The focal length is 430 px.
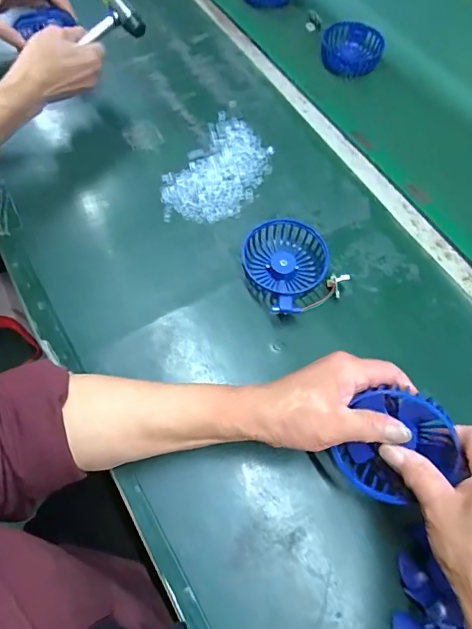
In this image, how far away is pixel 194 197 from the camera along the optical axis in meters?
0.509

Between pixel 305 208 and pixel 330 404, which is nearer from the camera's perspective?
pixel 330 404

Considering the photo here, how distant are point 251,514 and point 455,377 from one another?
0.242 metres

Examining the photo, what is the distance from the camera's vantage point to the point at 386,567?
35.9cm

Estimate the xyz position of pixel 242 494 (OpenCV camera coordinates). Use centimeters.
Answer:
(0.6, 15.9, 38.1)

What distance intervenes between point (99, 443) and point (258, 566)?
6.55 inches

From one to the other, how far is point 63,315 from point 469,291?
1.448 ft

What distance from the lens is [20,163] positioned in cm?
55.6

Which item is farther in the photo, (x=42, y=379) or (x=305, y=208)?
(x=305, y=208)

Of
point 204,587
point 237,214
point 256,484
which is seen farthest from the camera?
point 237,214

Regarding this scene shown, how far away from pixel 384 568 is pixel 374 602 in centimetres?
2.7

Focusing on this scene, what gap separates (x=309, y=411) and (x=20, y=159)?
50.1 cm

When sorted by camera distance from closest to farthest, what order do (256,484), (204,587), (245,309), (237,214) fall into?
(204,587) → (256,484) → (245,309) → (237,214)

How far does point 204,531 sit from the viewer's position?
36.8cm

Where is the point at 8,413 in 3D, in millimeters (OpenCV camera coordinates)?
(-175, 77, 332)

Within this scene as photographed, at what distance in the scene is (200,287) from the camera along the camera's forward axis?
0.476 meters

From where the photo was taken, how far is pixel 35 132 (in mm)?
562

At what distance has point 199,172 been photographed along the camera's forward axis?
1.717 feet

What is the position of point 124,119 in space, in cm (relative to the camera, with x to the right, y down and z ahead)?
(-14.9, -26.0, 57.6)

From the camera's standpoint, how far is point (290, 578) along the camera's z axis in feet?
1.160

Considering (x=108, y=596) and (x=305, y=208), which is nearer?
(x=108, y=596)

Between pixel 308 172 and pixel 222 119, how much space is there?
0.447 feet

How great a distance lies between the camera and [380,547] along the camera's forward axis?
36.4 centimetres
